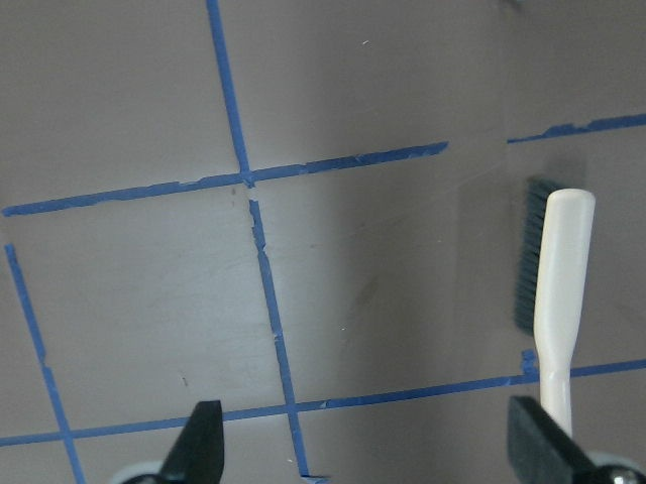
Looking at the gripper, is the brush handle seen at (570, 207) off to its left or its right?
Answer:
Right
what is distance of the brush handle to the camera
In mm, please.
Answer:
375mm
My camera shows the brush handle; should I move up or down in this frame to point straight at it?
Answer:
Up
